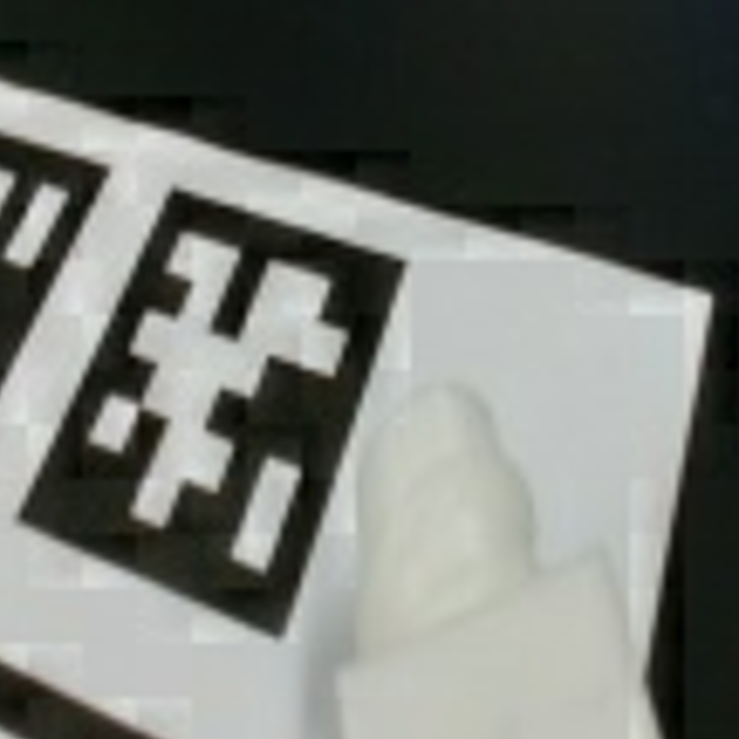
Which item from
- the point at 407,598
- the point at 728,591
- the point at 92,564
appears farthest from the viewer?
the point at 92,564

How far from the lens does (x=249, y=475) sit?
0.555 ft

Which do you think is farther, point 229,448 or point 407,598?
point 229,448

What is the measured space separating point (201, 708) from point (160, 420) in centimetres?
3.5

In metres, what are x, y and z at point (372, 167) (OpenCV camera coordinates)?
(0.001, -0.021, 0.197)

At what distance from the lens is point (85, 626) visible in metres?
0.161

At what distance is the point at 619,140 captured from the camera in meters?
0.190

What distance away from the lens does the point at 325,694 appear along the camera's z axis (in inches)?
5.87

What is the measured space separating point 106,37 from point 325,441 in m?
0.087

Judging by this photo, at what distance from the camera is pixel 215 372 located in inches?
7.09

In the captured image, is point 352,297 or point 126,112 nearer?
point 352,297

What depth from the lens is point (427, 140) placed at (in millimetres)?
198

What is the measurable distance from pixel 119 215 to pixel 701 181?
0.104 metres

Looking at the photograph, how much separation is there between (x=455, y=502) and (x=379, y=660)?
0.058 ft

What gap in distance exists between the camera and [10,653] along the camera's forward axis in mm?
161

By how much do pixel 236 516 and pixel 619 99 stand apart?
82 mm

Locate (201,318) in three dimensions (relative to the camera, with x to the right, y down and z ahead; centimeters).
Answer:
(-2.9, -0.5, 18.6)

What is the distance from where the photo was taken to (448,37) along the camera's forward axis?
8.28 inches

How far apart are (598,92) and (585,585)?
97mm

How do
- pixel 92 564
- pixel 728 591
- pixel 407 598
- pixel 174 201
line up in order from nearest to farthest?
pixel 407 598 → pixel 728 591 → pixel 92 564 → pixel 174 201

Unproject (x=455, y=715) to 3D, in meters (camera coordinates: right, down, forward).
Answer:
(0.009, 0.020, 0.107)

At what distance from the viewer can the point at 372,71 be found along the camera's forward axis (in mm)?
209
